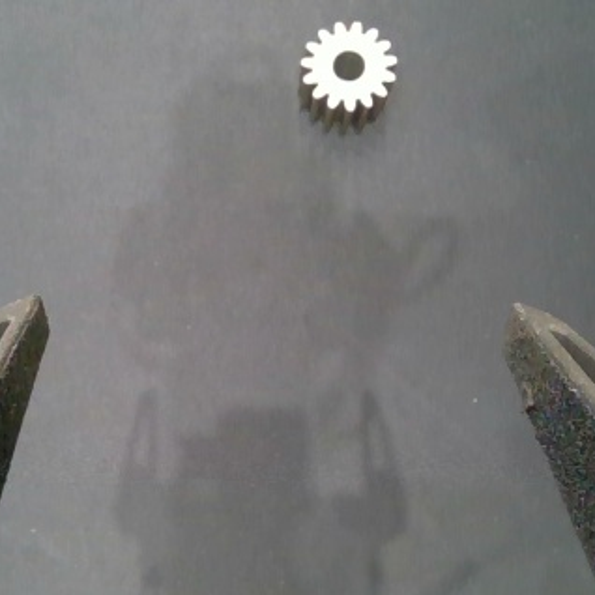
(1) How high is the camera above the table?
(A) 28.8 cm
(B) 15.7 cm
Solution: A
